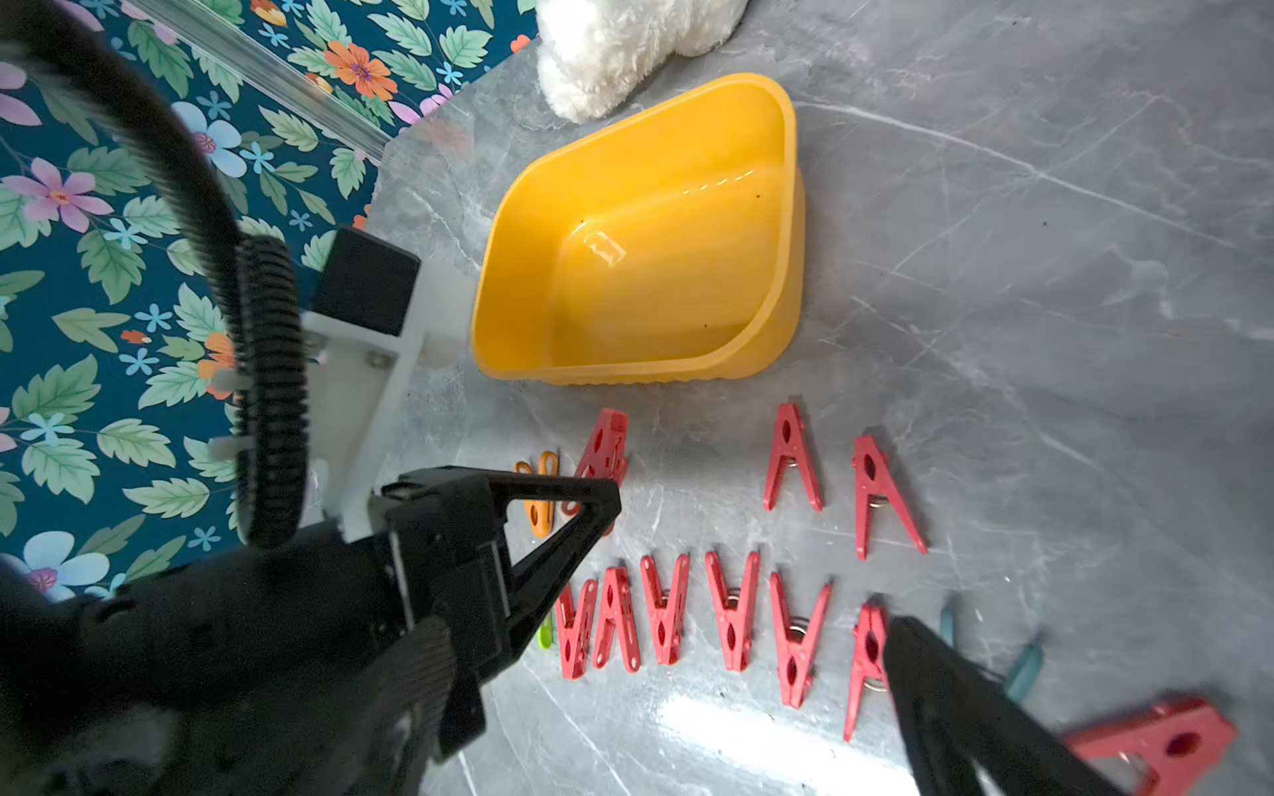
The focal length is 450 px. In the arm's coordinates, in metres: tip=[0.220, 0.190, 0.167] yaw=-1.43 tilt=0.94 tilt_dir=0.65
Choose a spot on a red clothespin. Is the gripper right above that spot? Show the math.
Red clothespin: pixel (1178, 736)
Spot straight below the gripper: (835, 590)
Offset right in the image ≈ 0.109 m
Offset up in the image ≈ -0.040 m
Image right, in the arm's axes = (cos(yaw), sin(yaw)) = (cos(-1.43), sin(-1.43)) = (0.140, -0.990)
Image up, in the arm's axes = (-sin(yaw), cos(yaw)) = (0.990, 0.140)
Move = offset right · image right + offset up · image up = 0.109 · (0.140, -0.990) + (-0.040) · (0.990, 0.140) = (-0.024, -0.114) m
Target = tip + move = (0.220, 0.190) + (-0.024, -0.114) = (0.196, 0.076) m
Length of the move = √((-0.024)² + (-0.114)²) = 0.116 m
Lined up (within 0.02 m)? 0.116 ≥ 0.02, so no
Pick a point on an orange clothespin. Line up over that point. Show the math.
Orange clothespin: pixel (551, 460)
Spot straight below the gripper: (835, 590)
Offset right in the image ≈ -0.199 m
Offset up in the image ≈ 0.077 m
Image right, in the arm's axes = (cos(yaw), sin(yaw)) = (cos(-1.43), sin(-1.43)) = (0.140, -0.990)
Image up, in the arm's axes = (-sin(yaw), cos(yaw)) = (0.990, 0.140)
Move = offset right · image right + offset up · image up = -0.199 · (0.140, -0.990) + 0.077 · (0.990, 0.140) = (0.048, 0.208) m
Target = tip + move = (0.220, 0.190) + (0.048, 0.208) = (0.268, 0.398) m
Length of the move = √(0.048² + 0.208²) = 0.213 m
Lined up already (within 0.02 m)? 0.213 ≥ 0.02, so no
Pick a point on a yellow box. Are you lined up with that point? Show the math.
Yellow box: pixel (643, 269)
Spot straight below the gripper: (835, 590)
Offset right in the image ≈ -0.114 m
Offset up in the image ≈ 0.205 m
Image right, in the arm's axes = (cos(yaw), sin(yaw)) = (cos(-1.43), sin(-1.43)) = (0.140, -0.990)
Image up, in the arm's axes = (-sin(yaw), cos(yaw)) = (0.990, 0.140)
Move = offset right · image right + offset up · image up = -0.114 · (0.140, -0.990) + 0.205 · (0.990, 0.140) = (0.187, 0.142) m
Target = tip + move = (0.220, 0.190) + (0.187, 0.142) = (0.407, 0.332) m
Length of the move = √(0.187² + 0.142²) = 0.235 m
Lined up (within 0.02 m)? 0.235 ≥ 0.02, so no
